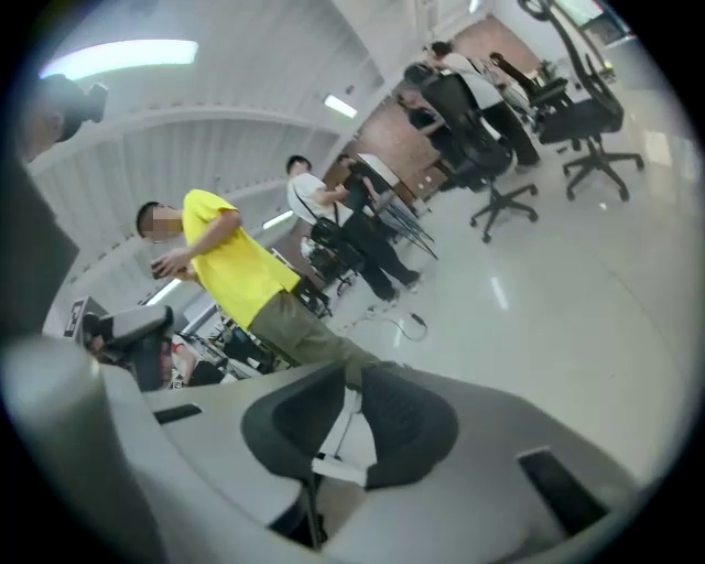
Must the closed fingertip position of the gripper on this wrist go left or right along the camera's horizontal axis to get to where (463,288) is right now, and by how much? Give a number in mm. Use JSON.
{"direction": "right", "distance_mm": 748}

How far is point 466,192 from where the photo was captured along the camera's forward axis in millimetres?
2028

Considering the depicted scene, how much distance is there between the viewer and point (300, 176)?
3.831 feet

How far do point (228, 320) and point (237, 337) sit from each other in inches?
58.15

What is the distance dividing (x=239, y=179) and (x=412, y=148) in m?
3.61

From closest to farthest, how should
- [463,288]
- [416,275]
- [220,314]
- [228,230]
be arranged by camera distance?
[228,230] → [463,288] → [416,275] → [220,314]

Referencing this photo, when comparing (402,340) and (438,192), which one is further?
(438,192)

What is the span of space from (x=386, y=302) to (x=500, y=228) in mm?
1247

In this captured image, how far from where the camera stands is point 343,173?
3.93 m

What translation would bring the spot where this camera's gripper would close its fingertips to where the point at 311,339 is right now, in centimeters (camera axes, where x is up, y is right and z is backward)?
(-19.3, -16.1, -53.6)

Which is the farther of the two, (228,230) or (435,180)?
(435,180)

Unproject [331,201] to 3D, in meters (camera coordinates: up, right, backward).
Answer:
(0.586, -0.162, -1.168)

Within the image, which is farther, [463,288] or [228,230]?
[463,288]

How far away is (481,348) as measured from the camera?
628 mm

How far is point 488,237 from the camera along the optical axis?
3.363ft

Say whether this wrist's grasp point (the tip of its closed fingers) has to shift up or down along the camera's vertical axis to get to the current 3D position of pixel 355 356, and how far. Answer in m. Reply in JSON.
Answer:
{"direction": "down", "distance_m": 0.294}

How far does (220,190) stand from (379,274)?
2.95 meters

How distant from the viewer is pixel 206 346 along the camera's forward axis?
142.7 centimetres

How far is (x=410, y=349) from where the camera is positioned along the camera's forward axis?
3.258 feet

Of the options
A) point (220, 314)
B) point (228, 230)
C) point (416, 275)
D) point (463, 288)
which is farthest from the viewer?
point (220, 314)

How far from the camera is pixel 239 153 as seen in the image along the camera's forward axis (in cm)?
190.0

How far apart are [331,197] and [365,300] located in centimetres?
145.5

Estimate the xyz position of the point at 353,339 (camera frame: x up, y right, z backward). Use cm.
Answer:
(-63.9, 0.4, -169.3)

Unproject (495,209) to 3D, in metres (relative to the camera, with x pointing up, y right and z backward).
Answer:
(0.523, 1.071, -0.967)

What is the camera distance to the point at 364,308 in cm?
205.5

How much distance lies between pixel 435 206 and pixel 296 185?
8.439 feet

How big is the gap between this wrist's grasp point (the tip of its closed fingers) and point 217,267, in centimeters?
75.4
